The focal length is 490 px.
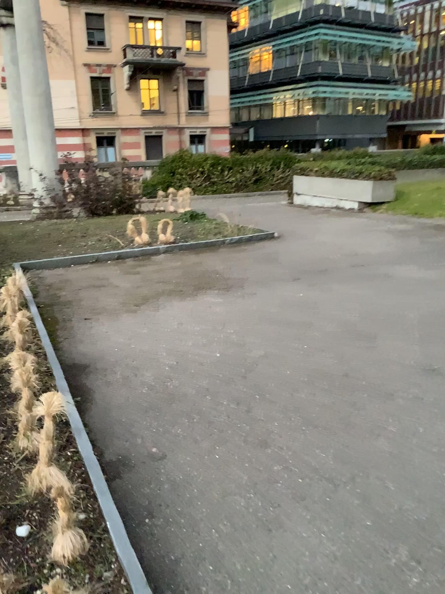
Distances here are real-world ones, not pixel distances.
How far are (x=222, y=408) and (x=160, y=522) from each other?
881 mm

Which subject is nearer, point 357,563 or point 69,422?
point 357,563

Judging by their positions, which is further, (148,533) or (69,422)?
(69,422)

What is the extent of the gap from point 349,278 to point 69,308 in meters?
2.73

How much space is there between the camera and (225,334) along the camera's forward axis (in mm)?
3756

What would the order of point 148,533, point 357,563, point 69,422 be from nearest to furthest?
1. point 357,563
2. point 148,533
3. point 69,422

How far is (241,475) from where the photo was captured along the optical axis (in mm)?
2207

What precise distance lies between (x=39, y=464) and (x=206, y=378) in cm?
123

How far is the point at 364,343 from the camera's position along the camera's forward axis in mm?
3514

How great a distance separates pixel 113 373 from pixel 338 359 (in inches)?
58.6

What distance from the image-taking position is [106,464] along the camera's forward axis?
2.29m

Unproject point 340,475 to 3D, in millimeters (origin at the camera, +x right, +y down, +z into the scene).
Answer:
(529, 821, 2182)

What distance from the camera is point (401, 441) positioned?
7.86 ft

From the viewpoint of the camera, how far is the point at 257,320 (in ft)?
13.1

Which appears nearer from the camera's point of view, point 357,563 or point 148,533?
point 357,563

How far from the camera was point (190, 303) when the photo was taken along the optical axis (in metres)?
4.44

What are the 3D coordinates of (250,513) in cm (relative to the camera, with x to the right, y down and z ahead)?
(12, 90, 199)

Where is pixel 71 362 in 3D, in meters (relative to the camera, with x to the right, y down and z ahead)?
(-1.02, 0.49, 3.37)

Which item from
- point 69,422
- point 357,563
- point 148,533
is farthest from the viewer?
point 69,422

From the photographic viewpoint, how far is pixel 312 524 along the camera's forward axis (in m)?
1.92

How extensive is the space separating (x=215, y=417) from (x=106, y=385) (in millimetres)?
785

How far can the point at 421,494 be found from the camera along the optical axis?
2051 mm

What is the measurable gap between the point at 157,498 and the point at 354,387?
139 cm
